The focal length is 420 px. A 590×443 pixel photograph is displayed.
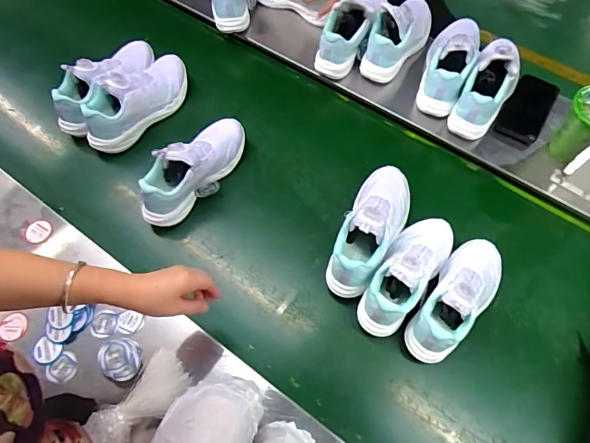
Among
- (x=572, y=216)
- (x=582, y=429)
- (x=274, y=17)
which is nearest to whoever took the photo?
(x=582, y=429)

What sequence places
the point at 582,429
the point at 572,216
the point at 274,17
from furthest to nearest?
1. the point at 274,17
2. the point at 572,216
3. the point at 582,429

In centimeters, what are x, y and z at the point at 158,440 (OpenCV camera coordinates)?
(-16.2, 25.9, 49.9)

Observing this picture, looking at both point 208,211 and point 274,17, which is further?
point 274,17

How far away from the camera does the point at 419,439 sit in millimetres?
639

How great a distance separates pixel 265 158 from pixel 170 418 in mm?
512

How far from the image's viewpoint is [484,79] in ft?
2.60

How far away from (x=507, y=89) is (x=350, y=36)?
32.7 cm

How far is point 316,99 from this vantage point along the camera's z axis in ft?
3.03

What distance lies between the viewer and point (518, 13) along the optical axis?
6.787 ft

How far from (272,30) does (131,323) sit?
0.73m

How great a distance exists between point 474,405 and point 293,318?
0.32 meters

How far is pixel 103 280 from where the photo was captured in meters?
0.51

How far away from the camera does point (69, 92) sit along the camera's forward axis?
0.87 metres

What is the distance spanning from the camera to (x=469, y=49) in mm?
804

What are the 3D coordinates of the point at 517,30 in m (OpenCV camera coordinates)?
(1.112, -0.952, 2.111)

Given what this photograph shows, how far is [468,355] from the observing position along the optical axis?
2.284 feet

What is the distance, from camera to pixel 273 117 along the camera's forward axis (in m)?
0.89

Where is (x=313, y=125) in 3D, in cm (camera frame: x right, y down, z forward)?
(3.8, -20.0, 88.1)

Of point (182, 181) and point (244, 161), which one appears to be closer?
point (182, 181)

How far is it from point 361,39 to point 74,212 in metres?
0.68

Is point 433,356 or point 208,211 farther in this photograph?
point 208,211

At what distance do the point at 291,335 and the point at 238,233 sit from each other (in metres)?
0.22
